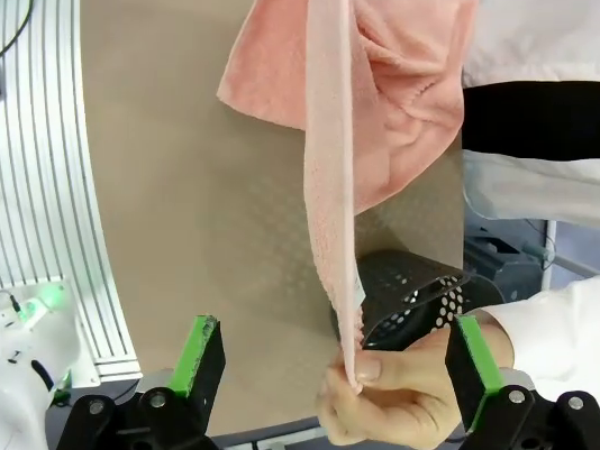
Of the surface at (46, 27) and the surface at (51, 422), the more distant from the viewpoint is the surface at (51, 422).
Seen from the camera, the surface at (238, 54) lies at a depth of 50 cm.
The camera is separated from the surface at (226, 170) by 58 cm.
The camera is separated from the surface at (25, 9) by 56 cm.
